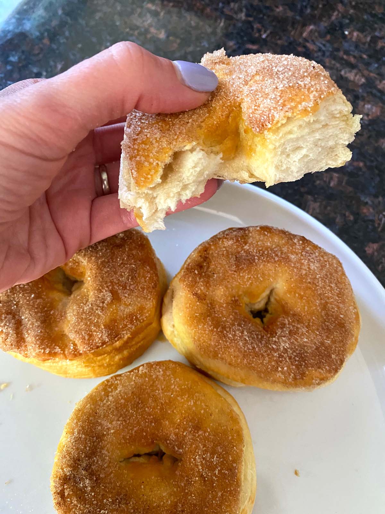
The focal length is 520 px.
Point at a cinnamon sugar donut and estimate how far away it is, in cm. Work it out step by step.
Position in the image: (236, 135)
Edges: (119, 178), (341, 93)
Span in the image = √((341 - 119)² + (178 - 93)²) = 238 px
Actual span ≈ 7.2 cm
Depth = focal length × actual span / span in the image = 520 × 7.2 / 238 = 15.7 cm
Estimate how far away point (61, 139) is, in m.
0.16
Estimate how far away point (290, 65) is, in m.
0.16
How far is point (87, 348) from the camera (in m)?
0.18
